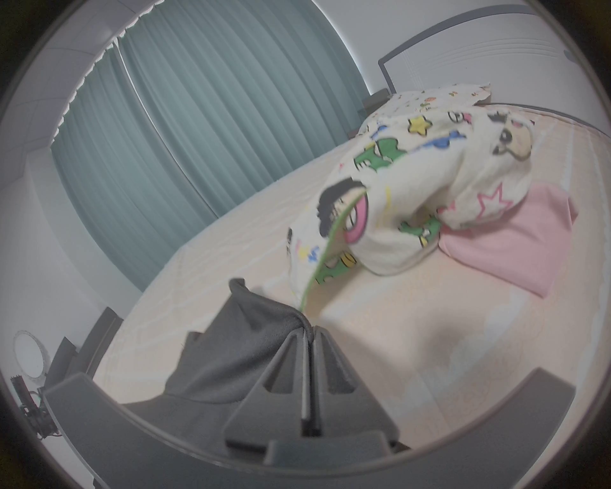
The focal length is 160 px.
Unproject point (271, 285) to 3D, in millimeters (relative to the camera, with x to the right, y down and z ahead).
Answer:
(-40, 48, 191)

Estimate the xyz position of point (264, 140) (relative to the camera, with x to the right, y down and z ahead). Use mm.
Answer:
(-321, -833, 1167)

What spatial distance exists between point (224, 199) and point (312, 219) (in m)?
1.475

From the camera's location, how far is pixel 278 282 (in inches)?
7.35

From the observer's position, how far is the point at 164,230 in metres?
1.393

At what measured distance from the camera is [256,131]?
1121 mm

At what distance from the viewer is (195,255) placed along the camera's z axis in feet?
1.754

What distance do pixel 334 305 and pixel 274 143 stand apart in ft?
4.583

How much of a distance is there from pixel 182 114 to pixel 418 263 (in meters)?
1.704

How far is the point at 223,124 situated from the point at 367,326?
1.530 meters

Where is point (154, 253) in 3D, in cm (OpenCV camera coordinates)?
(-173.5, 10.2, 149.0)

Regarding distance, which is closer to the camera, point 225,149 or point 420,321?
point 420,321

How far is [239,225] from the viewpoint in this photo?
502mm

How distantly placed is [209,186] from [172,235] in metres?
0.713

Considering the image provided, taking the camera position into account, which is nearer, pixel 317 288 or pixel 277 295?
pixel 317 288

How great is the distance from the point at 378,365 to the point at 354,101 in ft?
5.698

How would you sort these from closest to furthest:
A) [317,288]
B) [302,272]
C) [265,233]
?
[302,272] < [317,288] < [265,233]

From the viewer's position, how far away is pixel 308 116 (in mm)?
1129

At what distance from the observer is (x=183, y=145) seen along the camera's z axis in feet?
3.430

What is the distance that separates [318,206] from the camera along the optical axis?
0.396 feet

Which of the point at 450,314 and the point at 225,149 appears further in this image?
the point at 225,149

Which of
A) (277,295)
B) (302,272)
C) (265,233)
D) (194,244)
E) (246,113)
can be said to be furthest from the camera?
(246,113)

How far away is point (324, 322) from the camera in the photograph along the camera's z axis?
121 millimetres
